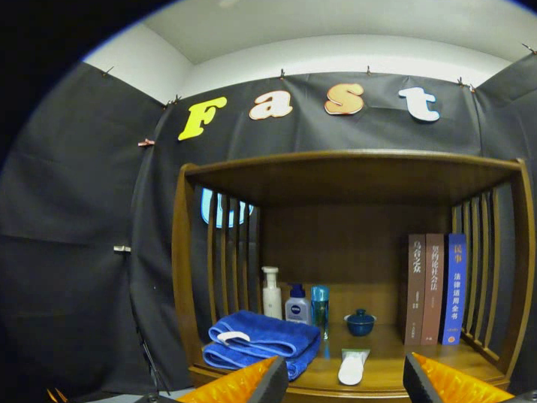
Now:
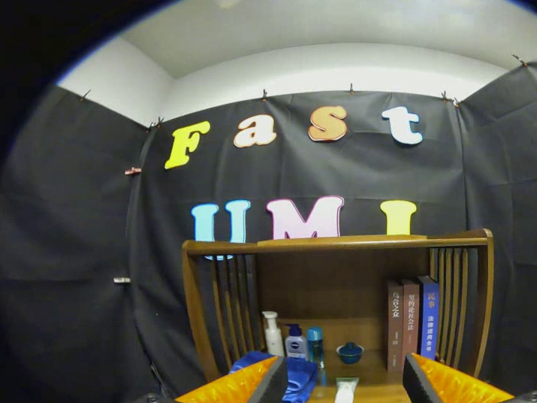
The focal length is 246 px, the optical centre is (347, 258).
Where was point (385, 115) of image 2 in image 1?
[402, 94]
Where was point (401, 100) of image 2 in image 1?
[417, 82]
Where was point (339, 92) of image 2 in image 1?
[356, 73]
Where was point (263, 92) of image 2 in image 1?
[281, 72]
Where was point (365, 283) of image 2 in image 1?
[380, 243]
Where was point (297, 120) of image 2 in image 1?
[313, 96]
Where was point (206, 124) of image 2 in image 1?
[223, 99]
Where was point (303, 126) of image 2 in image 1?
[320, 101]
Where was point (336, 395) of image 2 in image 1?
[341, 367]
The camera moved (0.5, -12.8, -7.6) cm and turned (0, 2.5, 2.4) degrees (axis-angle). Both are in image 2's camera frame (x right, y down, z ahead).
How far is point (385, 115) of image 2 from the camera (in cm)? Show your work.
In image 1: (402, 94)
Lens distortion: too large to triangulate
Depth by eye ~ 104.6 cm
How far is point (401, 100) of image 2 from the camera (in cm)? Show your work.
In image 1: (417, 82)
Lens distortion: too large to triangulate
Depth by eye ~ 106.2 cm
